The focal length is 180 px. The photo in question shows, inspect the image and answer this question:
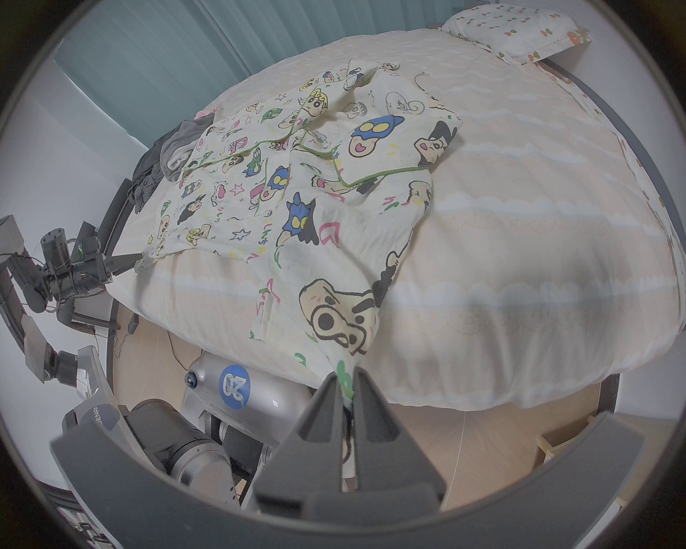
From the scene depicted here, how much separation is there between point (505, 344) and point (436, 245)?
0.087 meters

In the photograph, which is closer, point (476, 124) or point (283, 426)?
point (476, 124)

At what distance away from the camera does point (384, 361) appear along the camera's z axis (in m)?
0.118

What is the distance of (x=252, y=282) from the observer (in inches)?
6.47

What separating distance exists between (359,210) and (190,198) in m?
0.336

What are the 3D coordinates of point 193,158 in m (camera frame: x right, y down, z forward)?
(-0.384, -0.300, 0.345)

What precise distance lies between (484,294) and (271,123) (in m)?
0.380

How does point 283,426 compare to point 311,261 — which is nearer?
point 311,261

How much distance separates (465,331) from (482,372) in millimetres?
33

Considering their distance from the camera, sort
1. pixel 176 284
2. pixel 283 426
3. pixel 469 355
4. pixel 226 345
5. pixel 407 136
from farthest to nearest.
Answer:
pixel 283 426 → pixel 176 284 → pixel 226 345 → pixel 407 136 → pixel 469 355

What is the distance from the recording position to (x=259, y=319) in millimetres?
145

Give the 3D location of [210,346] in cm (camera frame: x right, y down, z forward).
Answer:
(-15.2, 8.3, 17.9)

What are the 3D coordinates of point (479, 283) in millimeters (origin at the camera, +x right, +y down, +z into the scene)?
(96, 6, 112)

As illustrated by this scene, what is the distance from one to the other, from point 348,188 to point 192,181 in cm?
35.9

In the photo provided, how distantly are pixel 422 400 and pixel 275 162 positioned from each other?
0.293 meters

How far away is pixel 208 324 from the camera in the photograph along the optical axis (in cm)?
17.8

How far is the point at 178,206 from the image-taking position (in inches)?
10.96

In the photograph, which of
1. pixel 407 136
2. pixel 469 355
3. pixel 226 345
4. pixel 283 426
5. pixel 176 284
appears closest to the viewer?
pixel 469 355

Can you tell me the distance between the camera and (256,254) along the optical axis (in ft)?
0.494

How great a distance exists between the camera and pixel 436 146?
0.444 feet

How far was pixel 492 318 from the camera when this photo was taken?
10.3 cm

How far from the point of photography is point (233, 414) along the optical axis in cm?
30.3

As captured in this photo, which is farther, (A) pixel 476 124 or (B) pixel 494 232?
(A) pixel 476 124
